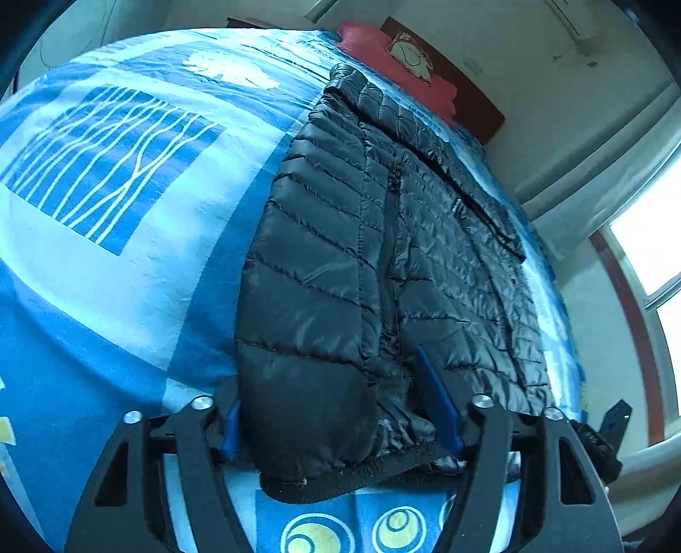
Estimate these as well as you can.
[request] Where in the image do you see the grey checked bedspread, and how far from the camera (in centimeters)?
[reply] I can't answer that: there isn't a grey checked bedspread in the photo.
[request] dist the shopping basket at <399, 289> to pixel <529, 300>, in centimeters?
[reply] I can't see the shopping basket here.
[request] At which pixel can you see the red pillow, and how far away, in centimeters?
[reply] <396, 68>, 102.8 centimeters
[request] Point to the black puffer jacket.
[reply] <383, 255>
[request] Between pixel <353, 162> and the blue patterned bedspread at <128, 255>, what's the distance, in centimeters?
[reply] 20.4 centimeters
